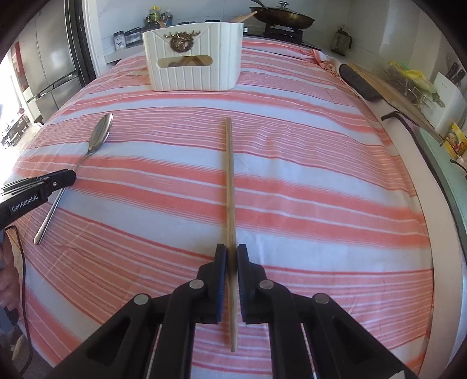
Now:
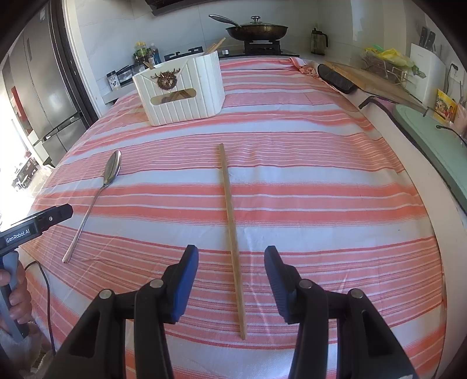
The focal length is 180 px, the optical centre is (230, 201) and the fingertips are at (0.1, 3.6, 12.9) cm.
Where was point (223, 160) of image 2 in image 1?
[229, 141]
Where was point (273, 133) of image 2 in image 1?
[292, 123]
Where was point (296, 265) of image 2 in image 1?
[309, 285]
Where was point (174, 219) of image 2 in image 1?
[166, 208]
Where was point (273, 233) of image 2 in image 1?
[287, 244]
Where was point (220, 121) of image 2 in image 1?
[233, 97]
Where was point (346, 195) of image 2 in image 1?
[363, 211]
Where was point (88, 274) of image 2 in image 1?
[60, 263]
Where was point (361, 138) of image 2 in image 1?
[380, 151]
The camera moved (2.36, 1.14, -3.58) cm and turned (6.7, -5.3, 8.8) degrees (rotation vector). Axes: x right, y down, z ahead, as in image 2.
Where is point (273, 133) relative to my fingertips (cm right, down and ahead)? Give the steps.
Match in image 1: (292, 123)
Lens distortion: too large to triangulate
Depth by eye ≈ 25.5 cm
Right of the camera ≈ 6.5 cm
Down from the camera ≈ -10.4 cm
From the fingertips = (right, down, depth) - fingertips = (6.5, -10.4, 25.5) - (0.1, 3.6, 12.9) = (6.4, -14.0, 12.6) cm
Would the fingertips close on that exact spot? no
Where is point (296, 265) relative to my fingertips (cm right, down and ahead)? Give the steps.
Match in image 1: (309, 285)
Lens distortion: too large to triangulate
Depth by eye ≈ 13.6 cm
Right of the camera ≈ 5.5 cm
Down from the camera ≈ 5.3 cm
From the fingertips = (right, down, depth) - fingertips = (5.5, 5.3, 13.6) - (0.1, 3.6, 12.9) = (5.4, 1.7, 0.7) cm
Would the fingertips close on that exact spot? no
